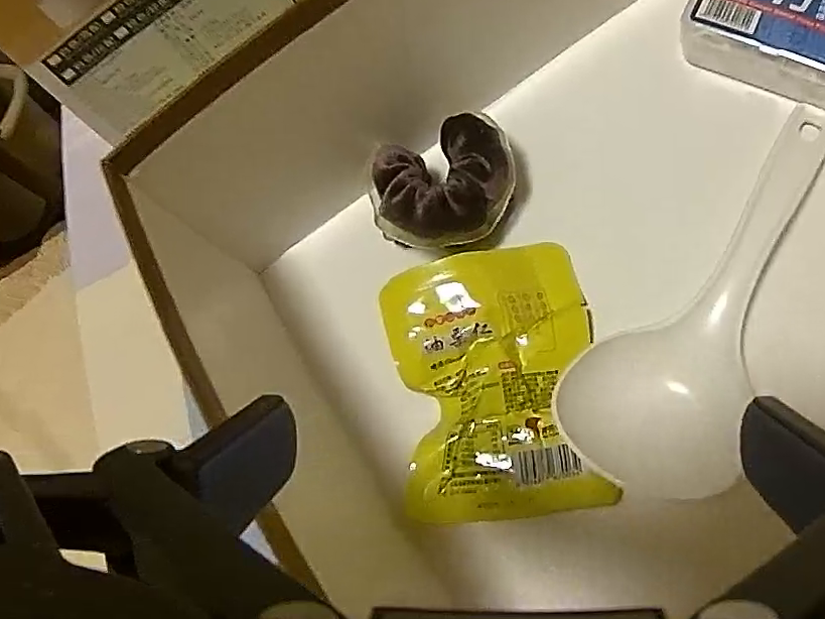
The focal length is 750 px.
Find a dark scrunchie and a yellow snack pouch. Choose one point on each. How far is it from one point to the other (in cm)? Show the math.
Dark scrunchie: pixel (445, 192), depth ≈ 29.3 cm
Yellow snack pouch: pixel (493, 377), depth ≈ 27.8 cm
Difference in the image plane ≈ 7.2 cm
Depth difference = 29.3 − 27.8 = 1.5 cm
Distance = √(difference in the image plane² + depth difference²) = √(7.2² + 1.5²) = 7.4 cm
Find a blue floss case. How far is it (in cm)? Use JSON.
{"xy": [785, 24], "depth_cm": 30.0}
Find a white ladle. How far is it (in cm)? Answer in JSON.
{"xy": [693, 349], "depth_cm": 27.1}
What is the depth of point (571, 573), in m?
0.260
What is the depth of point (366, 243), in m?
0.332
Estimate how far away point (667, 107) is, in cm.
32.9
